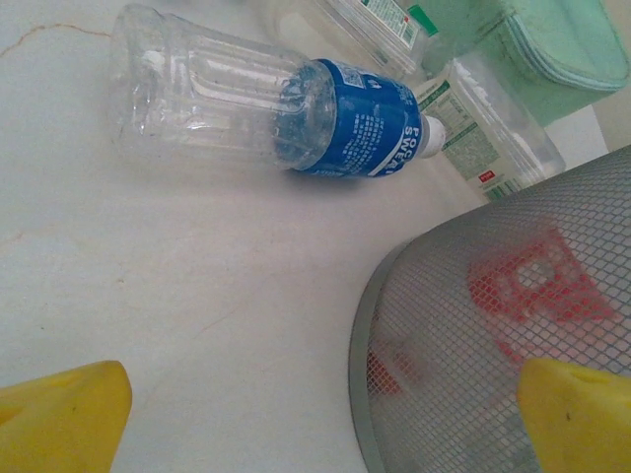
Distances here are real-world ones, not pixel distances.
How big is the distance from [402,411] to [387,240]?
4.60 inches

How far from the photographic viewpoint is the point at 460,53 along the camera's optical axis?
32.5 cm

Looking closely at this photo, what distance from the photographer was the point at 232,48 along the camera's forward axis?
0.16 meters

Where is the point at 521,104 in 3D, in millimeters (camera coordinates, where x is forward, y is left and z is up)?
(303, -162, 103)

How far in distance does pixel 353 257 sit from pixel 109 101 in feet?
0.54

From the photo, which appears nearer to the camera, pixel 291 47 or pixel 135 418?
pixel 135 418

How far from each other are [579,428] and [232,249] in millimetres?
169

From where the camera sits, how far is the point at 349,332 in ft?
0.78

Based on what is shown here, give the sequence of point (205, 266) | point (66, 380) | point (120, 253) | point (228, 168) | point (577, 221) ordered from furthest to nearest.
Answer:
point (228, 168) → point (205, 266) → point (120, 253) → point (577, 221) → point (66, 380)

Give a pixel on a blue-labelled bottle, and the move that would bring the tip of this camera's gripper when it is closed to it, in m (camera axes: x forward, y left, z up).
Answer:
[276, 113], offset (0.084, 0.020, 0.091)

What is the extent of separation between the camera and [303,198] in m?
0.24

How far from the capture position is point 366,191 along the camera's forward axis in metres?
0.28

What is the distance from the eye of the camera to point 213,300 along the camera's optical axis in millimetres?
196

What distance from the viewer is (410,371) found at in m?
0.19

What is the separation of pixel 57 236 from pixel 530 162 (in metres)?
0.30

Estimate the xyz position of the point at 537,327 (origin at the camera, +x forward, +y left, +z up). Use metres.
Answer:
(0.147, -0.085, -0.035)

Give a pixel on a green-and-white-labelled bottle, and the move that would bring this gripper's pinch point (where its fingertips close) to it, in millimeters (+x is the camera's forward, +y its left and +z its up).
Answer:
[480,140], offset (196, -122, 107)

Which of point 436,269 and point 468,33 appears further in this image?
point 468,33

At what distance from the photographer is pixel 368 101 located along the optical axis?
0.20m
